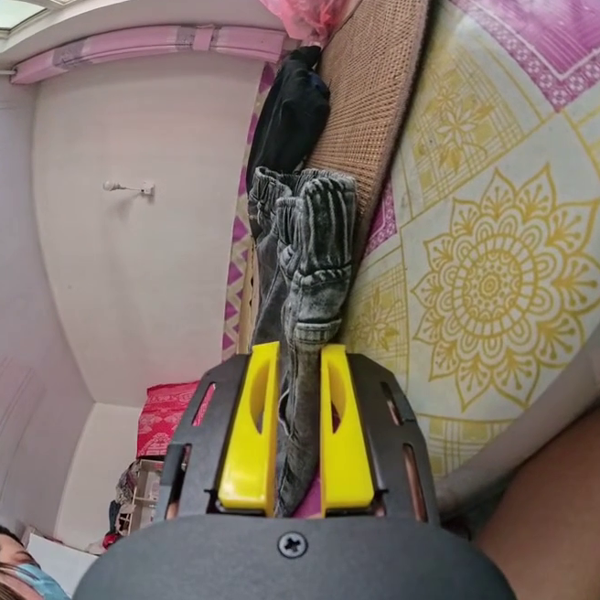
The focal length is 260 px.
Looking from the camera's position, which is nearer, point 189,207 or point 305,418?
point 305,418

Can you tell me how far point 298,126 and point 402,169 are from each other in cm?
30.2

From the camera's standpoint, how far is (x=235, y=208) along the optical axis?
230.8 cm

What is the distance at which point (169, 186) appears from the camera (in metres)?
2.084

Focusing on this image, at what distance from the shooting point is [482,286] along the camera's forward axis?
112 millimetres

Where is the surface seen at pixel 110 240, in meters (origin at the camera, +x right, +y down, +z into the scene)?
(-1.870, -0.675, 2.207)

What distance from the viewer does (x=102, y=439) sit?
287.5 cm

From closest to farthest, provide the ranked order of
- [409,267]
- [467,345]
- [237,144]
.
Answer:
[467,345], [409,267], [237,144]

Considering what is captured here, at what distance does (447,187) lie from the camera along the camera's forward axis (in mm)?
141

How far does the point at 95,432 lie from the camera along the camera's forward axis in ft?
9.614

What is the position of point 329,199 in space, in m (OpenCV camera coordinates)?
(0.022, -0.077, 0.195)

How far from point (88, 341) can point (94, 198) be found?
1.883 m

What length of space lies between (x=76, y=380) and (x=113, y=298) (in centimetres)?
165.2

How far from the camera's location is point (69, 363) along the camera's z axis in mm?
2696

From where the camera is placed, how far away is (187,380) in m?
3.376

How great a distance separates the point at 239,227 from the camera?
93.54 inches

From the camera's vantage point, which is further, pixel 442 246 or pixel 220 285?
pixel 220 285

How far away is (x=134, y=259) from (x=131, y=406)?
2644mm

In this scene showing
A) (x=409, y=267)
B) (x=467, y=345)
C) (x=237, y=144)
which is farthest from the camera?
(x=237, y=144)

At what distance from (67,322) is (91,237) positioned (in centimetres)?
129.3

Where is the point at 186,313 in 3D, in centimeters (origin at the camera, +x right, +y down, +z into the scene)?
(-129.4, 11.4, 282.0)

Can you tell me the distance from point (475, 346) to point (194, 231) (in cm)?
258.1
